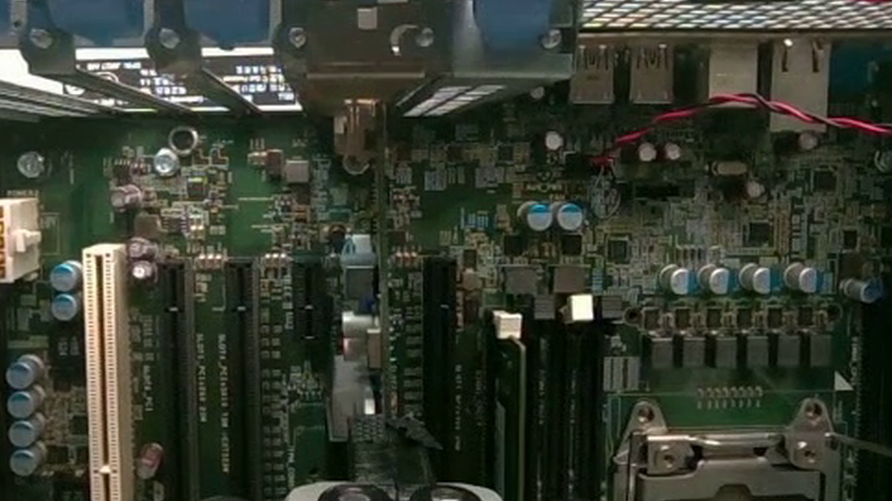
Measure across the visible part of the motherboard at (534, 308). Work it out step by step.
Physical size: about 27.2 cm
Edges: (10, 291), (861, 320)
Apparent size = sqrt((861 - 10)^2 + (320 - 291)^2) = 851 px
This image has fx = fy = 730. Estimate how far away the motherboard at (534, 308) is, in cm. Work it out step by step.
Depth = focal length * physical size / apparent size = 730 * 27.2 / 851 = 23.3 cm
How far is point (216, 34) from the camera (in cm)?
10.9
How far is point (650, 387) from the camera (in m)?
0.23
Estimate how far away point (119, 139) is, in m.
0.22
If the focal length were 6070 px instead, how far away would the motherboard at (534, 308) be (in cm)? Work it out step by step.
Depth = focal length * physical size / apparent size = 6070 * 27.2 / 851 = 194.0 cm
